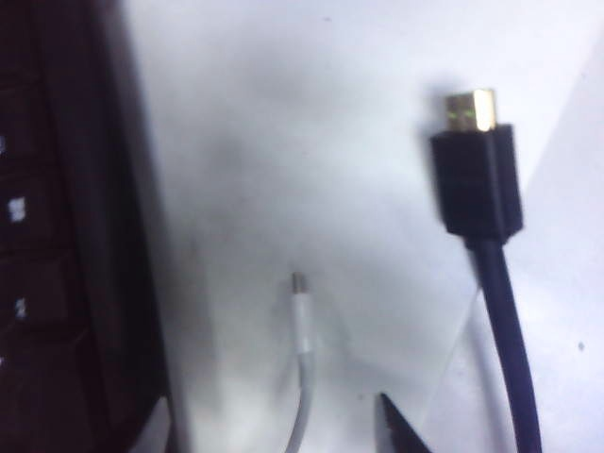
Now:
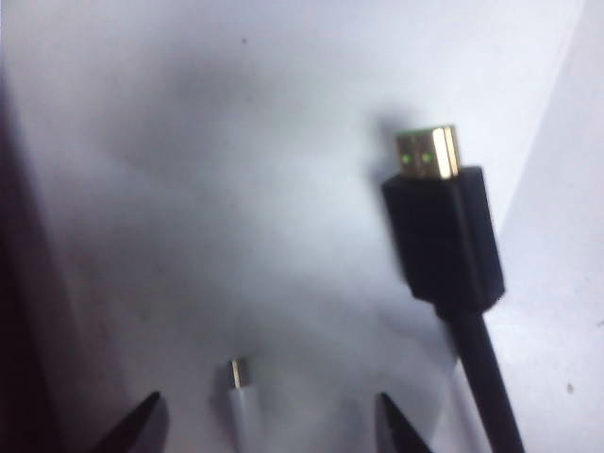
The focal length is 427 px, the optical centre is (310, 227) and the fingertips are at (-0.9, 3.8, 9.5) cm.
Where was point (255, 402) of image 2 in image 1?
[310, 309]
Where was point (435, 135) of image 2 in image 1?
[477, 95]
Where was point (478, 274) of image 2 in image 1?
[501, 208]
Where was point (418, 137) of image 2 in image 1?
[463, 97]
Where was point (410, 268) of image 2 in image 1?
[446, 206]
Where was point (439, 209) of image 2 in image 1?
[475, 155]
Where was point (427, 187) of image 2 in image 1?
[467, 137]
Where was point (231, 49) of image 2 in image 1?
[308, 33]
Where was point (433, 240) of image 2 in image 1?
[468, 181]
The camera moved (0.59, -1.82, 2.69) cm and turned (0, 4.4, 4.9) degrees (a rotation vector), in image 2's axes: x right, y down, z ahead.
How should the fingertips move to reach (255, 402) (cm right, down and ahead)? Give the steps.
Same point in image 1: (310, 309)
Lens distortion: small
Without the rotation = (310, 309) rotated by (0, -4.4, -4.9) degrees = (284, 310)
Parallax in y = 310 − 402 = -92 px
Pixels from centre = 310 − 227 = 83 px
Depth = (focal length × move down − pixels from centre × move ahead) / parallax = (427 × (-1.82) − 83 × 2.69) / (-92) = (-777.14 − 223.27) / (-92) = -1000.41 / (-92) = 10.9 cm
Right of the camera = (x − centre x) × depth / focal length = (255 − 310) × 10.9 / 427 = -1.4 cm
Down from the camera = (y − centre y) × depth / focal length = (402 − 227) × 10.9 / 427 = 4.5 cm
Offset = (right, down, depth) − fingertips = (-1.4, 4.5, 10.9) − (-0.9, 3.8, 9.5) = (-0.5, 0.7, 1.4) cm
Between the fingers? maybe
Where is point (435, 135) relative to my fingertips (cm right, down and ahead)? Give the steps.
Same point in image 1: (477, 95)
Lens distortion: small
Without the rotation = (477, 95) rotated by (0, -4.4, -4.9) degrees = (429, 86)
Parallax in y = 86 − 135 = -49 px
Pixels from centre = 86 − 227 = -141 px
Depth = (focal length × move down − pixels from centre × move ahead) / parallax = (427 × (-1.82) − (-141) × 2.69) / (-49) = (-777.14 − (-379.29)) / (-49) = -397.85 / (-49) = 8.1 cm
Right of the camera = (x − centre x) × depth / focal length = (435 − 310) × 8.1 / 427 = 2.4 cm
Down from the camera = (y − centre y) × depth / focal length = (135 − 227) × 8.1 / 427 = -1.7 cm
Offset = (right, down, depth) − fingertips = (2.4, -1.7, 8.1) − (-0.9, 3.8, 9.5) = (3.3, -5.5, -1.4) cm
Between the fingers? no
